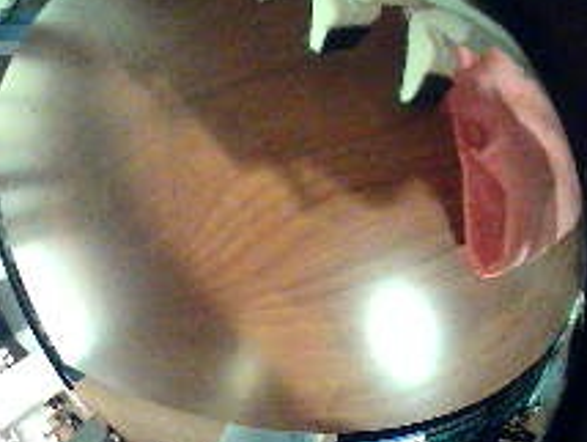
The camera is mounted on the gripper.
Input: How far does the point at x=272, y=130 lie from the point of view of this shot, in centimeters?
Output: 8.1 centimeters
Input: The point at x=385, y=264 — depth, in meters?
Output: 0.086 meters
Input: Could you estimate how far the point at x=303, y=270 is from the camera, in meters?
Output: 0.089 meters
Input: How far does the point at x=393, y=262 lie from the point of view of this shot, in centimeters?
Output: 8.5 centimeters
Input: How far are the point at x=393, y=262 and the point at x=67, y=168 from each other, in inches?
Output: 8.3 inches
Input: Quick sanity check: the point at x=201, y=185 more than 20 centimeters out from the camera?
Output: nope
